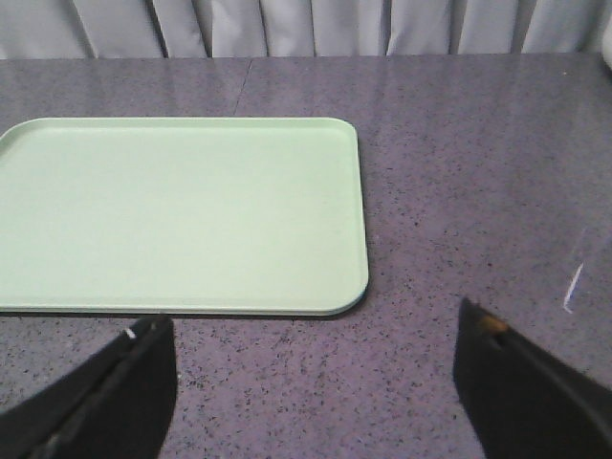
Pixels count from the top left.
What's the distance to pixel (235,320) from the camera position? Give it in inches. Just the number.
12.8

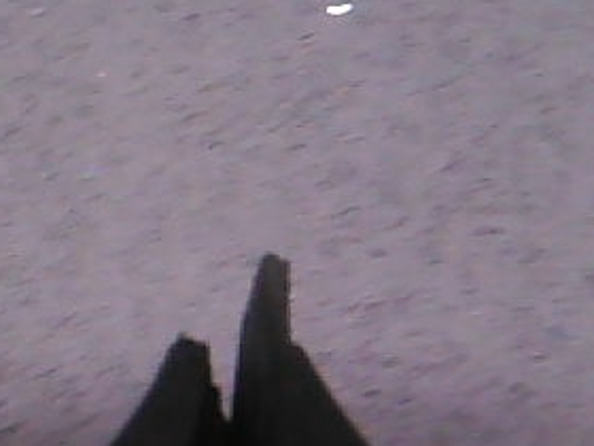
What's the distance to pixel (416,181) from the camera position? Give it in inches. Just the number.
12.7

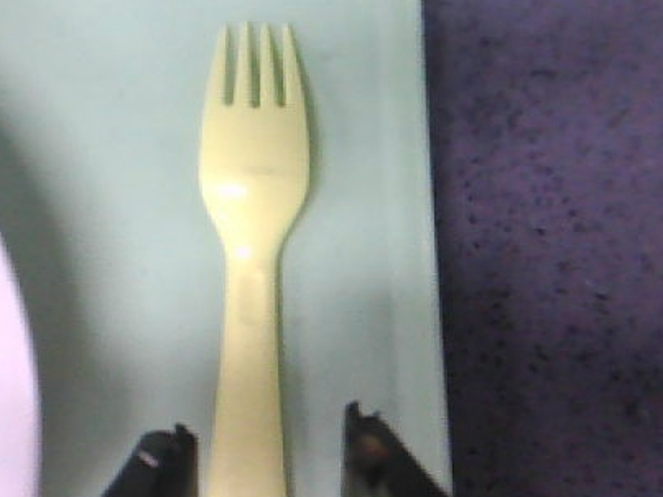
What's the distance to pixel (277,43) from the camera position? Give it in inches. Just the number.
7.9

